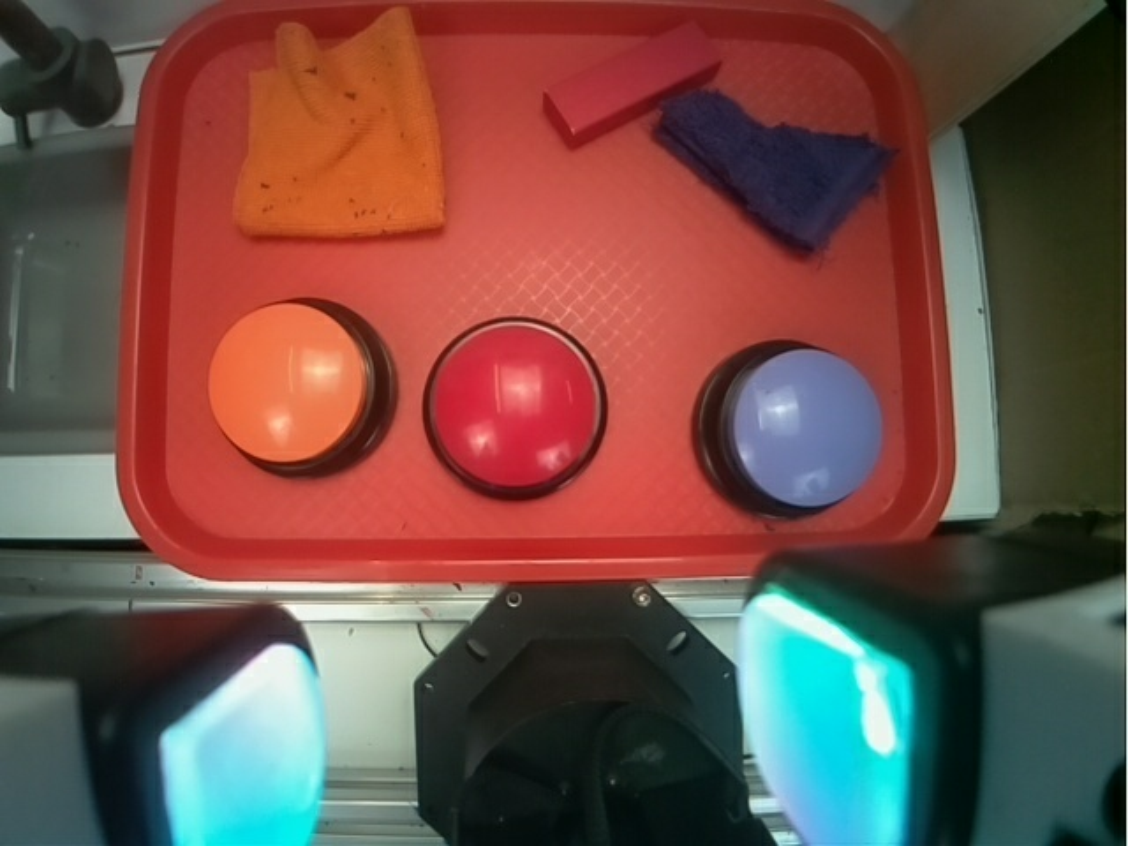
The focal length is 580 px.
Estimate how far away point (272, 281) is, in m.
0.287
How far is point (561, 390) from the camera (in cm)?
25.9
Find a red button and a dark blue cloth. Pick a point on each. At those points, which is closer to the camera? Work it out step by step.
Red button: pixel (513, 406), depth ≈ 25.6 cm
Dark blue cloth: pixel (778, 161), depth ≈ 28.3 cm
Depths: 25.6 < 28.3
Closer: red button
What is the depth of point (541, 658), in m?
0.252
